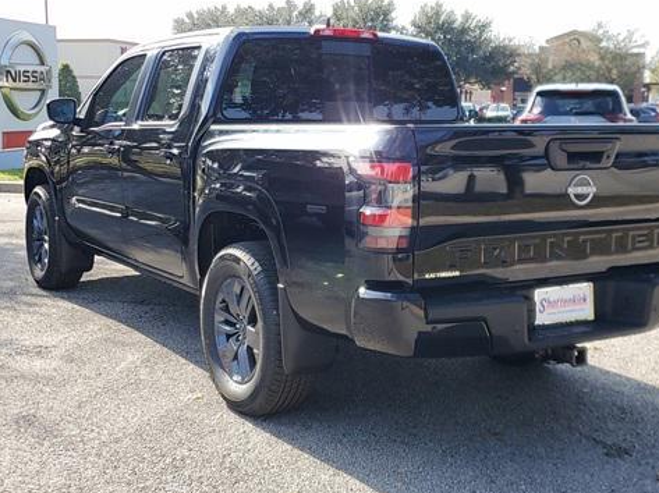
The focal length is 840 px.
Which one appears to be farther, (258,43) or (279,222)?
(258,43)

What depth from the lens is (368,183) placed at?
3339 mm

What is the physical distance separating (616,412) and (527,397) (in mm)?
475

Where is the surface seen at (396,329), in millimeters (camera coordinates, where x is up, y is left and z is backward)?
(-325, -263, -3298)

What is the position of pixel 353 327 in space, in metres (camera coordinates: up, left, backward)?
(-0.33, -0.10, -3.44)

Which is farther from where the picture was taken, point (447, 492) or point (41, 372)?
point (41, 372)

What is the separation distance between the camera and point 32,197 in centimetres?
708

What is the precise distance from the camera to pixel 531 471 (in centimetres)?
367

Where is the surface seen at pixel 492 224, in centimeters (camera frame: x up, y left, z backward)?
(9, -67, -345)

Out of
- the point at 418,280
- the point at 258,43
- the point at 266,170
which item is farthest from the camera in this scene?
the point at 258,43

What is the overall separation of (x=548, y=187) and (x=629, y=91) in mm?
66676

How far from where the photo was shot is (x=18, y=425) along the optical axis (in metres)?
4.16

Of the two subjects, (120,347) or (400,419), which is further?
(120,347)

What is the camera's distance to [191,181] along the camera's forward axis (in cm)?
465

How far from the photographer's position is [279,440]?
4.01 metres

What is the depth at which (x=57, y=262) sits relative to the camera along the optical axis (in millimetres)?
6743

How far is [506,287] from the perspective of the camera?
3.50m

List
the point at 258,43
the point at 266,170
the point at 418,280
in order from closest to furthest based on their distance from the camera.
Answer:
the point at 418,280
the point at 266,170
the point at 258,43

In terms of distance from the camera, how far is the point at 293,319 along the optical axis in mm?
3830

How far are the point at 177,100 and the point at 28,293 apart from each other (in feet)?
8.95

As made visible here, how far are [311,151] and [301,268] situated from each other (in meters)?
0.51

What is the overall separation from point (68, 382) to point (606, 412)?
9.61ft

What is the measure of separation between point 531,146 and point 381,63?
6.33ft
